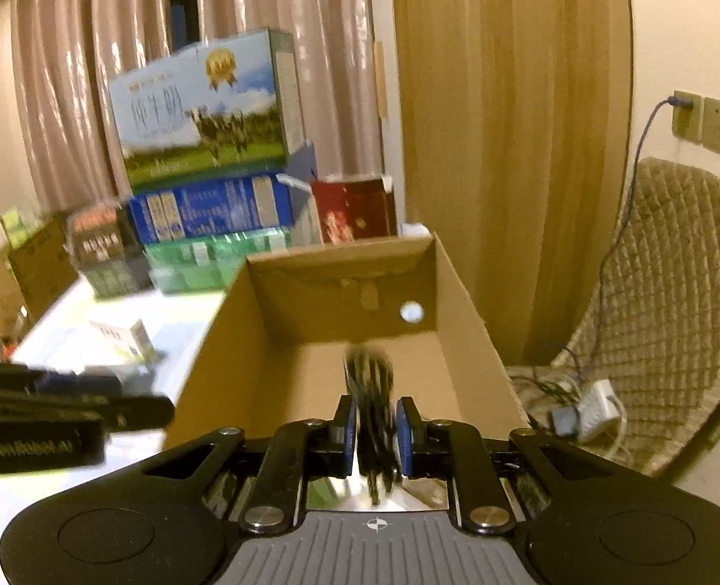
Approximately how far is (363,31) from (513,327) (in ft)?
3.654

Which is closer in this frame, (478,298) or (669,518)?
(669,518)

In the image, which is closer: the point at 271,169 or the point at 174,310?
the point at 271,169

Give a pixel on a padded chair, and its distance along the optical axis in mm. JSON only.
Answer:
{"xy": [685, 293], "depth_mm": 448}

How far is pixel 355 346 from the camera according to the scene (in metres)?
0.450

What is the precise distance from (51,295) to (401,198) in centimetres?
121.2

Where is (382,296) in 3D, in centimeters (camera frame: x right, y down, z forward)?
(2.5, 0.4, 42.7)

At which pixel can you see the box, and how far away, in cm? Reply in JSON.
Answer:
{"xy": [342, 267], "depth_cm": 40.5}

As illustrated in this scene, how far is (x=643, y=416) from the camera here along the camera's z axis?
52.4cm

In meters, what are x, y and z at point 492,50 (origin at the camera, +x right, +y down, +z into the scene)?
(0.230, -0.438, 0.558)

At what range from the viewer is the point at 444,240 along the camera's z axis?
76.0cm

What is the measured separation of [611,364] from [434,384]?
511 mm

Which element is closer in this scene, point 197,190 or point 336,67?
point 197,190

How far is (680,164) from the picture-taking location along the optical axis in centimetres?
45.4

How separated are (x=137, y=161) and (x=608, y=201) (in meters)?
0.905

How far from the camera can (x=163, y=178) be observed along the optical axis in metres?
0.504

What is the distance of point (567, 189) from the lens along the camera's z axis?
2.273ft

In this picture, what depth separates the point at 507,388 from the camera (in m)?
0.203

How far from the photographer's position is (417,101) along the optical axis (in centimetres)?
61.7
